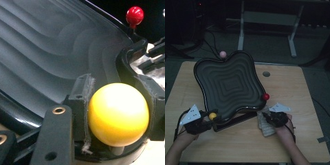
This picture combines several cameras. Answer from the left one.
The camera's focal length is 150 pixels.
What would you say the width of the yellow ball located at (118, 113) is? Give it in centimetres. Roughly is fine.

3 cm

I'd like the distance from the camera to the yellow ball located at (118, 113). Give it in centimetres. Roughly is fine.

8 cm

